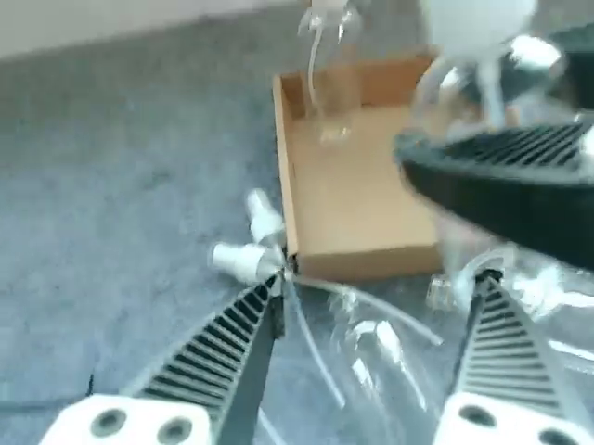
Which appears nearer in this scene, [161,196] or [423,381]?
[423,381]

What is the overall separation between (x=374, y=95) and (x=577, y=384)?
0.230 m

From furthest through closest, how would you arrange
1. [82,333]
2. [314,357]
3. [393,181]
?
[393,181], [82,333], [314,357]

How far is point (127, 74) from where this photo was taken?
39.6cm

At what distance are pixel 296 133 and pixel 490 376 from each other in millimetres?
269

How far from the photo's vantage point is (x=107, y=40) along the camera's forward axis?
0.428 metres

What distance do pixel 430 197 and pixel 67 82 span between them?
40.8cm

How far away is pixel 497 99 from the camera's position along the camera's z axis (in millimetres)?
105

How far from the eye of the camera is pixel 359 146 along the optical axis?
0.317 meters

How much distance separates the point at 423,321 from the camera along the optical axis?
243 mm

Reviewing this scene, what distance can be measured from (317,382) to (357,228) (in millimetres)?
101

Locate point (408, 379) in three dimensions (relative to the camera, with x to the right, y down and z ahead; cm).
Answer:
(6.1, 8.5, 22.7)

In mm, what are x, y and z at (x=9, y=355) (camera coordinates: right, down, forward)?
(-178, 84, 261)

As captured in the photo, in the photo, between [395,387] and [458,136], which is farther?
[395,387]

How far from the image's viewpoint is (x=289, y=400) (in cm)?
22.8

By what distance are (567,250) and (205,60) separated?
376mm

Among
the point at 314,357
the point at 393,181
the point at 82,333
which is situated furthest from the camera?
the point at 393,181

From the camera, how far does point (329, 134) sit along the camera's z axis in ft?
1.062

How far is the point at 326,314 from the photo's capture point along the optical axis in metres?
0.251

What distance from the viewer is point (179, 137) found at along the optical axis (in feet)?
1.132

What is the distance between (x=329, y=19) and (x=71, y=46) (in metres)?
0.317

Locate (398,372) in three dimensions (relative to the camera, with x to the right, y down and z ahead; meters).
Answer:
(0.056, 0.082, 0.229)

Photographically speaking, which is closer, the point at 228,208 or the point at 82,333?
the point at 82,333
